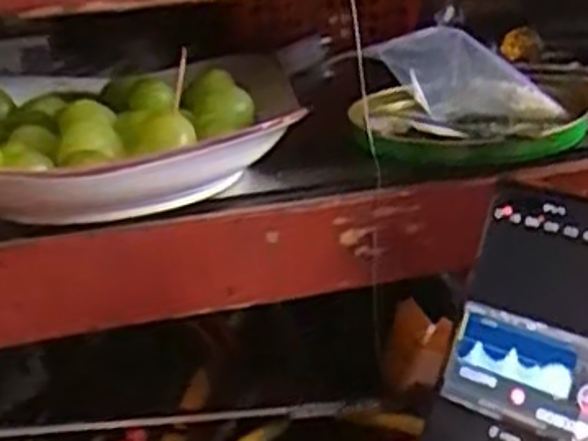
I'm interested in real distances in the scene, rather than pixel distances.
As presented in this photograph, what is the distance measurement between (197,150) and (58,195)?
0.060m

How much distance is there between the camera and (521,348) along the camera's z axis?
37.7cm

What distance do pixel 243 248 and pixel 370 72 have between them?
0.499 ft

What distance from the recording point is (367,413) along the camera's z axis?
0.578 metres

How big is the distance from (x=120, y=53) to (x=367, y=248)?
234mm

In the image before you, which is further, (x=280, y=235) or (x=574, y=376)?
(x=280, y=235)

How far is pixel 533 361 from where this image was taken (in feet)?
1.227

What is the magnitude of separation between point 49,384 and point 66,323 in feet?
0.614

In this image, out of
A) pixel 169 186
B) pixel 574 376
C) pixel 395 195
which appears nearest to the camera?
pixel 574 376

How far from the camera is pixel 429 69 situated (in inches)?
22.62

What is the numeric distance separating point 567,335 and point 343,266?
0.142m

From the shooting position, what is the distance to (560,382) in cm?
36.5

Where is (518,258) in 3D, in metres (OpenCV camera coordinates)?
(0.090, 0.015, 0.390)

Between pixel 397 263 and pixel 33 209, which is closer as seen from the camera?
pixel 33 209

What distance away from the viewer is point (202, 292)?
468 mm

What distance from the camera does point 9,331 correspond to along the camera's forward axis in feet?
1.491

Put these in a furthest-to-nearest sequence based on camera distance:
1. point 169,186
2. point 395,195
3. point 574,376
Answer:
point 395,195 > point 169,186 > point 574,376

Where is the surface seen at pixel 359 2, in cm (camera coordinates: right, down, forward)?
(3.1, -10.3, 46.2)

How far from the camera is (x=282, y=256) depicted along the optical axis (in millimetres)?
473

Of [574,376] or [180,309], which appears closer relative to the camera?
[574,376]

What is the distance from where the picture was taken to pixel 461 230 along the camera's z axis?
47.6cm

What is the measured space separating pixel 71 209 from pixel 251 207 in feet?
0.272

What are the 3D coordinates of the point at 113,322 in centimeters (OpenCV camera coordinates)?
(-8.2, 4.7, 46.3)
